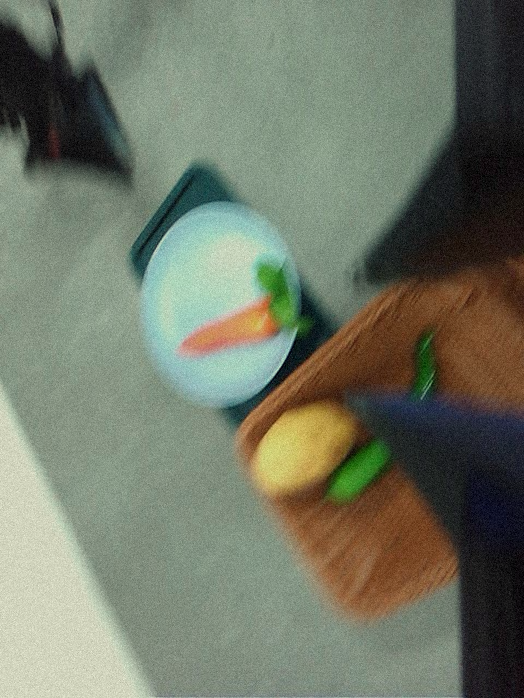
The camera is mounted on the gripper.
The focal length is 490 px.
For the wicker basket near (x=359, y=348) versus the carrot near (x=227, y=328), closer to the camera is the wicker basket.
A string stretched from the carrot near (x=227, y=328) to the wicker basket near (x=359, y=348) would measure 16.5 centimeters.
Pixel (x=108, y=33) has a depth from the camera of 61.0 centimeters.
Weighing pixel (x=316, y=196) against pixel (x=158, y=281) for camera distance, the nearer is pixel (x=316, y=196).
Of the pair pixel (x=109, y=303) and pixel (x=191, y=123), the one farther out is pixel (x=109, y=303).
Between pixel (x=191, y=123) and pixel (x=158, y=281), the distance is 17.8 centimeters.
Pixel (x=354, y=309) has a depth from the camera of 45.4 centimeters.
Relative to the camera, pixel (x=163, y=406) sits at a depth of 60.8 centimeters.
